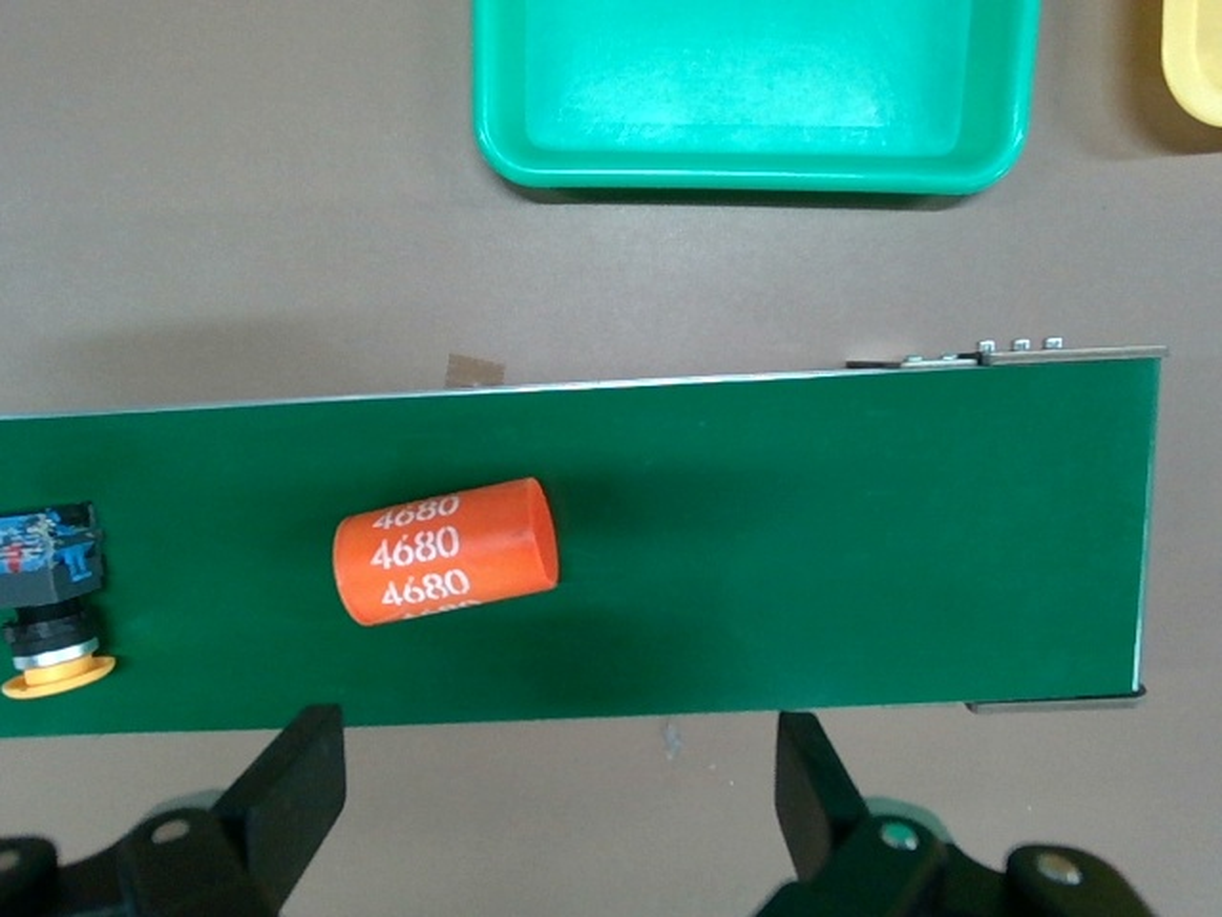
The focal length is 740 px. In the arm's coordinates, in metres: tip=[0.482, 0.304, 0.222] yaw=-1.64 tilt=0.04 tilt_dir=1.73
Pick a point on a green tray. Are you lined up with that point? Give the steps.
Green tray: at (821, 539)
Where the gripper would land: (600, 553)
Gap right in the picture ≈ 0.096 m
Gap up in the picture ≈ 0.007 m
Picture right, in the arm's axes = (cos(yaw), sin(yaw)) = (cos(-1.64), sin(-1.64)) = (-0.069, -0.998)
Picture up, in the arm's axes = (-sin(yaw), cos(yaw)) = (0.998, -0.069)
Move = gap right * picture right + gap up * picture up = 0.096 * (-0.069, -0.998) + 0.007 * (0.998, -0.069) = (0.000, -0.096) m
Goal = tip + move = (0.482, 0.304) + (0.000, -0.096) = (0.482, 0.208) m
Length of the move = sqrt(0.000^2 + (-0.096)^2) = 0.096 m
Lined up (within 0.02 m)? 0.096 >= 0.02, so no
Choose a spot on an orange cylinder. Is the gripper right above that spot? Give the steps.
Orange cylinder: at (464, 549)
Where the gripper would land: (600, 553)
Gap right in the picture ≈ -0.046 m
Gap up in the picture ≈ 0.016 m
Picture right, in the arm's axes = (cos(yaw), sin(yaw)) = (cos(-1.64), sin(-1.64)) = (-0.069, -0.998)
Picture up, in the arm's axes = (-sin(yaw), cos(yaw)) = (0.998, -0.069)
Move = gap right * picture right + gap up * picture up = -0.046 * (-0.069, -0.998) + 0.016 * (0.998, -0.069) = (0.019, 0.045) m
Goal = tip + move = (0.482, 0.304) + (0.019, 0.045) = (0.501, 0.349) m
Length of the move = sqrt(0.019^2 + 0.045^2) = 0.049 m
Lined up (within 0.02 m)? 0.049 >= 0.02, so no
